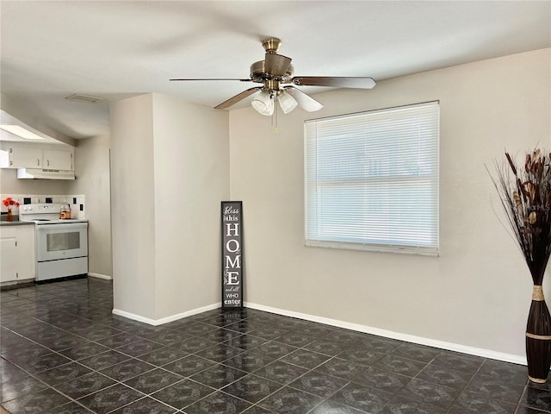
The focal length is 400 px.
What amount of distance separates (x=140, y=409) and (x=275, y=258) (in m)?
2.41

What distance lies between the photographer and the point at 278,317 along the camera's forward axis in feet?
14.5

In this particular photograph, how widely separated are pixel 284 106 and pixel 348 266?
1888 millimetres

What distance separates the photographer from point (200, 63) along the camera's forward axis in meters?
3.21

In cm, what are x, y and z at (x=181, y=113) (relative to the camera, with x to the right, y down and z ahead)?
(-105, -104, 443)

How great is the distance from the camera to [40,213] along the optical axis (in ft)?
22.7

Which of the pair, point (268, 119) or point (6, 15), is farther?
point (268, 119)

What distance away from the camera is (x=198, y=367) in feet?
10.1

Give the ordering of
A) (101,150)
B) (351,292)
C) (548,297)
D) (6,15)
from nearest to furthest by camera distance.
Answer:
(6,15), (548,297), (351,292), (101,150)

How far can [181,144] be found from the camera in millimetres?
4430

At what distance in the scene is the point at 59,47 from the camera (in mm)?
2855

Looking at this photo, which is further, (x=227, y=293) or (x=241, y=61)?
(x=227, y=293)

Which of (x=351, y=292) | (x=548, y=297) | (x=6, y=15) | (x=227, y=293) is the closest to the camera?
(x=6, y=15)

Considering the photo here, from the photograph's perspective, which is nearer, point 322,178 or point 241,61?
point 241,61

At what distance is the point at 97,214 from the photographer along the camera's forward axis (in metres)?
6.84

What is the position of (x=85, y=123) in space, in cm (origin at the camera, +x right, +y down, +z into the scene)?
(-273, -120, 573)

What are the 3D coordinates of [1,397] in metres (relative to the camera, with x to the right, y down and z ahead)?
(-1.82, 1.26, 2.64)

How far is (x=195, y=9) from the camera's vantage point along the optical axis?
2.29m

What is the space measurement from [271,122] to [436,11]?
2477 mm

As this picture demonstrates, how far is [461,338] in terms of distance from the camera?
3361 mm

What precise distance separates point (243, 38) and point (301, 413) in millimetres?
2447

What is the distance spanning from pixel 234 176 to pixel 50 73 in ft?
7.36

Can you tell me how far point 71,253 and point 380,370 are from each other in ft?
18.4
